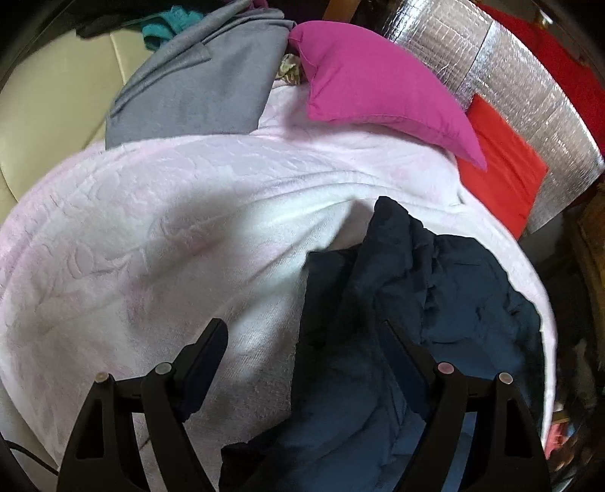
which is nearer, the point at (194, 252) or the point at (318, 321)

the point at (318, 321)

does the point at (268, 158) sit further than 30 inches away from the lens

no

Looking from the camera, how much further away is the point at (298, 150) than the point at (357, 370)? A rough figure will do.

around 9 inches

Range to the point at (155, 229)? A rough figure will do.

around 8 inches

